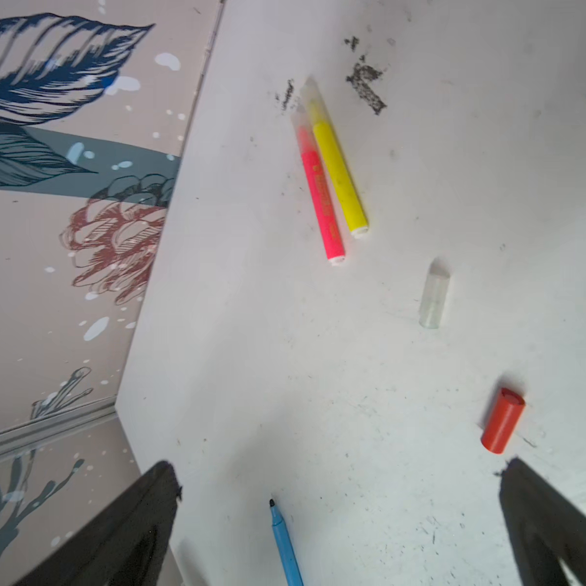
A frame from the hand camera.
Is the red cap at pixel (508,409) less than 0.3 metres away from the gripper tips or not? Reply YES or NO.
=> YES
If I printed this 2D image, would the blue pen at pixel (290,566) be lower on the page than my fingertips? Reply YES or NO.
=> YES
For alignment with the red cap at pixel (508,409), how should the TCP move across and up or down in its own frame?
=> Right 0.109 metres, down 0.072 metres
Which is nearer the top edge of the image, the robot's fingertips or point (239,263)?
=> Point (239,263)
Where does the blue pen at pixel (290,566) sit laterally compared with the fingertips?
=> Left 0.059 metres
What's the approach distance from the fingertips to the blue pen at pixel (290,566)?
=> 0.149 metres
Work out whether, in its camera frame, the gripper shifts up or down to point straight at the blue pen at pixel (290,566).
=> Down
